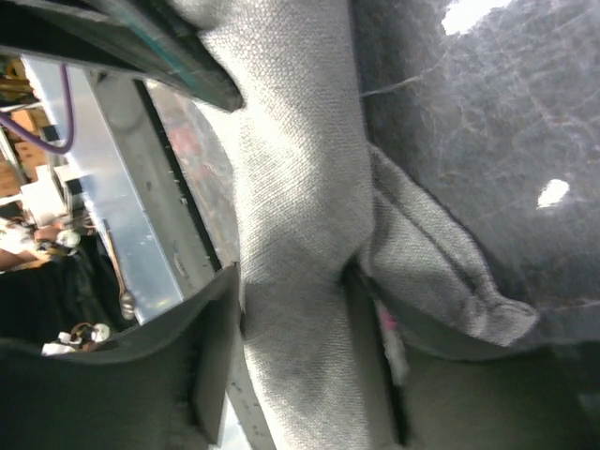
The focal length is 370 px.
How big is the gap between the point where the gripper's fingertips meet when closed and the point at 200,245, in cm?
16.7

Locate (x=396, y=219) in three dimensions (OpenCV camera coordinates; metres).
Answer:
(0.034, -0.002, 0.126)

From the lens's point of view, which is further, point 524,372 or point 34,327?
point 34,327

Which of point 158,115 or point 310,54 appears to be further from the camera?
point 158,115

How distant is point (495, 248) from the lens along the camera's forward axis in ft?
0.334

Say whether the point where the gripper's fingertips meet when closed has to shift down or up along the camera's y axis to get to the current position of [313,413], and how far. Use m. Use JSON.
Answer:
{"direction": "down", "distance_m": 0.052}

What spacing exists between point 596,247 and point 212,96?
0.349ft

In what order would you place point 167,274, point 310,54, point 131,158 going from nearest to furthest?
point 310,54
point 131,158
point 167,274

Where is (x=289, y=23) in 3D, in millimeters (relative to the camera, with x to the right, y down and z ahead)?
(-2, -51, 91)

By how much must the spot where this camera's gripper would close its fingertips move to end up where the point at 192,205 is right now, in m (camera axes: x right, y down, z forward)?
(-0.080, -0.036, 0.134)

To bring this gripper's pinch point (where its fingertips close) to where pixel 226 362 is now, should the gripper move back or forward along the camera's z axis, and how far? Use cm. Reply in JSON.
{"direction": "back", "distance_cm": 2.8}

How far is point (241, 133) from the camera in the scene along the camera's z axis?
112 millimetres

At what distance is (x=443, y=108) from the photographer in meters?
0.099

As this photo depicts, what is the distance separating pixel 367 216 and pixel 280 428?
9.1 centimetres

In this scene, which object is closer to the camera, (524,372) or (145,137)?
(524,372)

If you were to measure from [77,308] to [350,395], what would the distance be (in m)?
0.981

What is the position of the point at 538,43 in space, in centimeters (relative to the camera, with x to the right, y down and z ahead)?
(5.1, -3.9, 7.7)

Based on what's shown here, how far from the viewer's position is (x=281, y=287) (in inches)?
4.85

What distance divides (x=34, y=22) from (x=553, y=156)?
14.1 cm

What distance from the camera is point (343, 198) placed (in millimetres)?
116

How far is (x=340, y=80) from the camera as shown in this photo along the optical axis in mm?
101

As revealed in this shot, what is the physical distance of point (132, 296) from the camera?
683 mm

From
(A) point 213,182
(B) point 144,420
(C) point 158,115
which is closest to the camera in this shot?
(B) point 144,420

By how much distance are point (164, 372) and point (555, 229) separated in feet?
0.306

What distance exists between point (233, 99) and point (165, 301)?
0.419 meters

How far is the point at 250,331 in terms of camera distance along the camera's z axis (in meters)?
0.127

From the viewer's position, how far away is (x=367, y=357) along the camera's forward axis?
0.373ft
